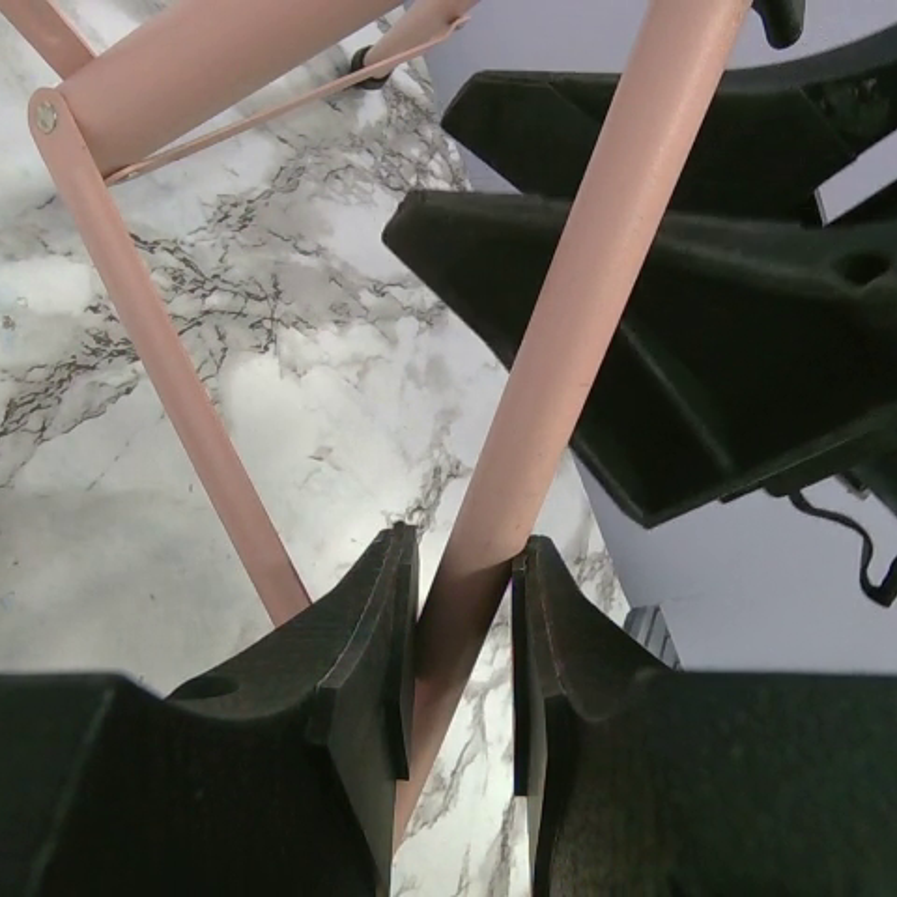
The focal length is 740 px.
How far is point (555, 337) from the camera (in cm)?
11.4
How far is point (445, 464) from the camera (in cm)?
38.7
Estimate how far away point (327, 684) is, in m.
0.07
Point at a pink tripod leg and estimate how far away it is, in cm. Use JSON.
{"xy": [686, 38], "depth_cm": 9.9}
